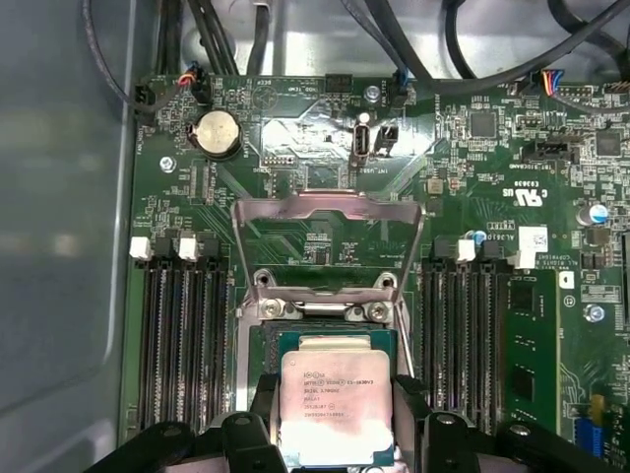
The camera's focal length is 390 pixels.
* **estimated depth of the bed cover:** not in frame
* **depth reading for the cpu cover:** 0.180 m
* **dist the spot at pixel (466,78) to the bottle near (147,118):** can't see any bottle
